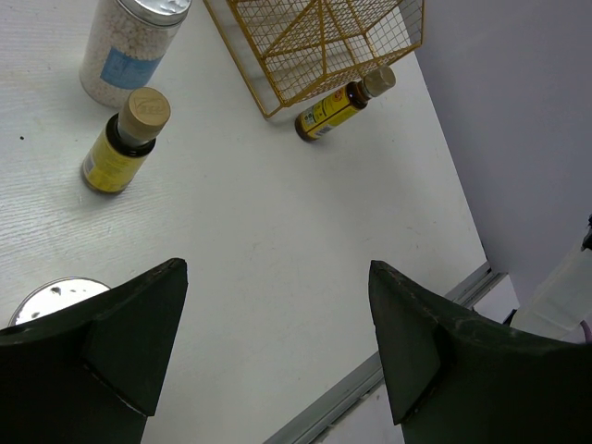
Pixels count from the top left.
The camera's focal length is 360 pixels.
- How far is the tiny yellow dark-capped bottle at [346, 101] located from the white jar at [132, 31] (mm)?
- 256mm
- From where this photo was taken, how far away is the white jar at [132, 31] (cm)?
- 27.1cm
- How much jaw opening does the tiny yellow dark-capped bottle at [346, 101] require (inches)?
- 1.4in
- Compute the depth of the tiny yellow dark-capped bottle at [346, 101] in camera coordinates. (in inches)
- 17.5in
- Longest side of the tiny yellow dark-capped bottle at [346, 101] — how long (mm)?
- 151mm
